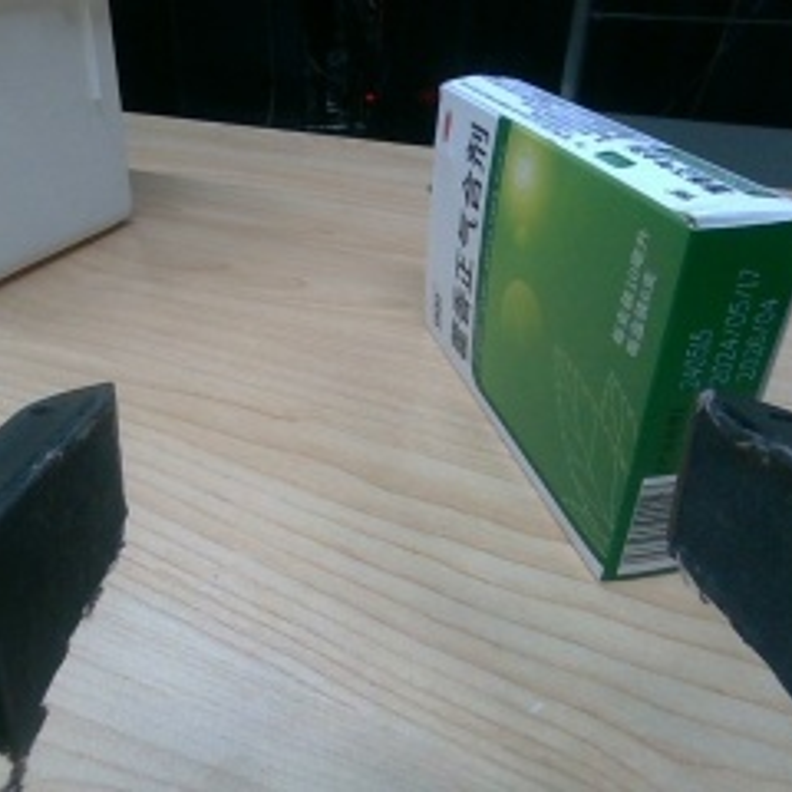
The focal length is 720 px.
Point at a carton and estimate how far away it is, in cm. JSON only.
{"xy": [598, 311], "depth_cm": 16.0}
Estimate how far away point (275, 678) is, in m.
0.155
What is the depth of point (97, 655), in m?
0.160
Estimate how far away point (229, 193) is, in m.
0.435
